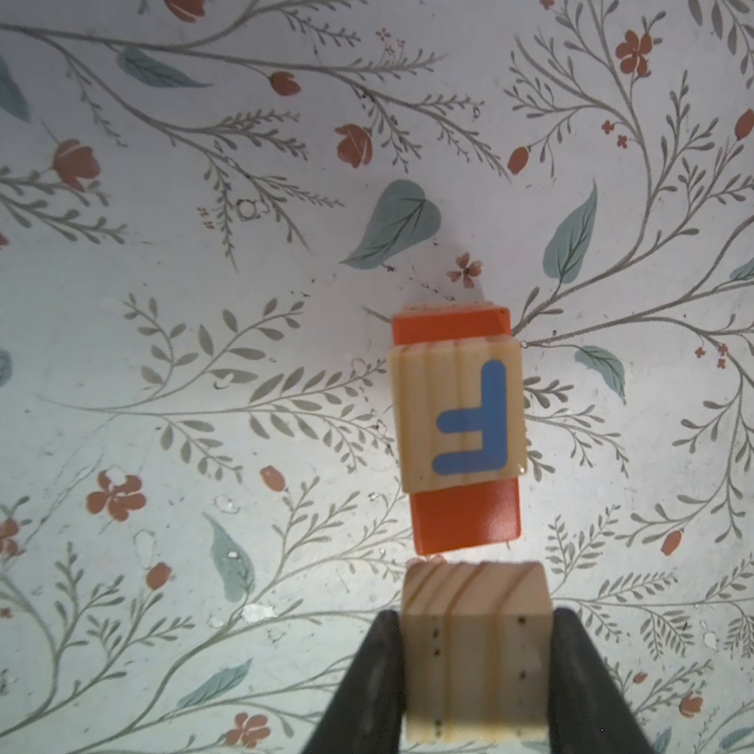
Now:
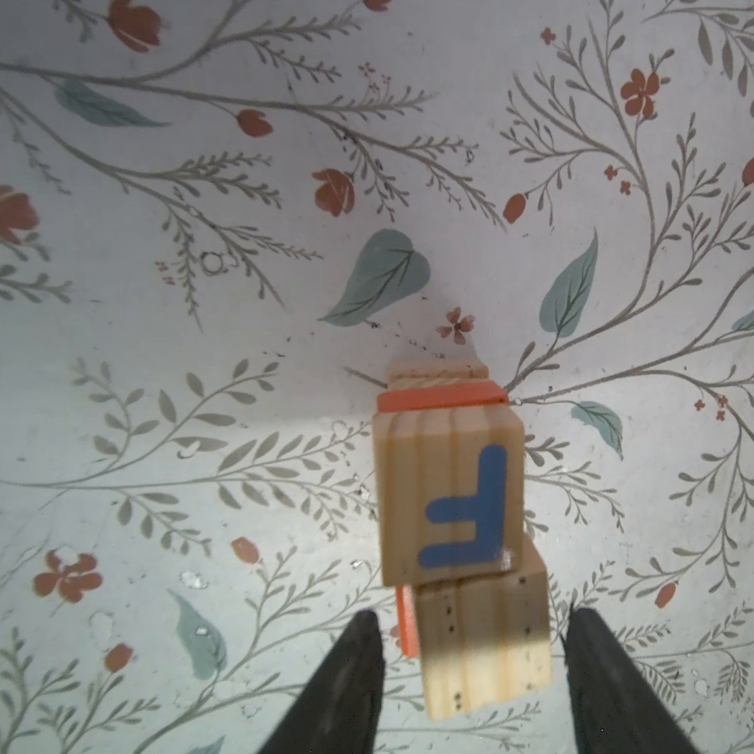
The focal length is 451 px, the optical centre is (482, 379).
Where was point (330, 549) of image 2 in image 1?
[349, 481]
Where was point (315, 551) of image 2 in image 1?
[336, 482]
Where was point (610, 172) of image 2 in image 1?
[607, 127]
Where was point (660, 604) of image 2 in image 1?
[666, 551]
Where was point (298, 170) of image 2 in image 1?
[322, 125]
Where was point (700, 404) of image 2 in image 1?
[700, 352]
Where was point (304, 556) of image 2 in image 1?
[325, 486]
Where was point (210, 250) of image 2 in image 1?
[245, 197]
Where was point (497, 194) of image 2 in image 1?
[501, 147]
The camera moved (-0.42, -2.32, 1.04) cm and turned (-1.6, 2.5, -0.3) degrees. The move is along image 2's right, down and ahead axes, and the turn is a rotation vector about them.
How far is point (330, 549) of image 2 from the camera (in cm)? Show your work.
In image 1: (349, 481)
Lens distortion: small, but non-square pixels can throw off triangulation
Estimated depth ~ 14.7 cm
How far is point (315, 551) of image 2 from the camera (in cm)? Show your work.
In image 1: (336, 482)
Lens distortion: small, but non-square pixels can throw off triangulation
Estimated depth ~ 14.6 cm
